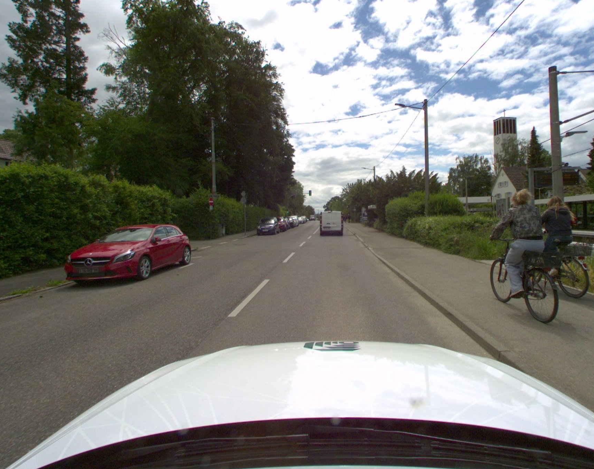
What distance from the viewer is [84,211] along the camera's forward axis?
44.1 feet

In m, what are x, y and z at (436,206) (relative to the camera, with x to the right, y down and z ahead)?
(8.97, -1.73, 20.66)

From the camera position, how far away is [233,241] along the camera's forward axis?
23.3 meters

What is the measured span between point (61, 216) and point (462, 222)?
15251mm

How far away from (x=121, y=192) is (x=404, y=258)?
11.9 m

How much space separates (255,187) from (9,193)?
35724 millimetres

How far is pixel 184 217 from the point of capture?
24.9m

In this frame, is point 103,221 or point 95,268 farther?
point 103,221

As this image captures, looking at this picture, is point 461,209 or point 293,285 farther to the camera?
point 461,209

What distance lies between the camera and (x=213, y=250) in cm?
1733

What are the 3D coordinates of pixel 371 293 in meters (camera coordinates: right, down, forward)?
(1.49, 1.14, 6.59)

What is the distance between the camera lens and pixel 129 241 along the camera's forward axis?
9.61 metres

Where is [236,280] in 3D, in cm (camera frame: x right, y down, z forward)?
(-138, 106, 821)

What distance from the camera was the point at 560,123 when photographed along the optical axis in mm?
10282

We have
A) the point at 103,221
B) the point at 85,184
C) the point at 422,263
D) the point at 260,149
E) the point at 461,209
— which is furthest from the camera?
the point at 260,149

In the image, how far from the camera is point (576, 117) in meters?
10.2

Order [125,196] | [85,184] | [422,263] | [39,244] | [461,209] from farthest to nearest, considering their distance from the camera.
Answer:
1. [461,209]
2. [125,196]
3. [85,184]
4. [39,244]
5. [422,263]

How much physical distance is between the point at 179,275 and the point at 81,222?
18.5ft

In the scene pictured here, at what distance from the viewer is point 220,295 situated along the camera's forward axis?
683 centimetres

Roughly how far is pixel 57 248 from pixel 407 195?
25.8 metres

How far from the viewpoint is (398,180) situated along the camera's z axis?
96.0 feet

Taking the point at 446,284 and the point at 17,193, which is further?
the point at 17,193

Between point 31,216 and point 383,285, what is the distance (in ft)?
34.0
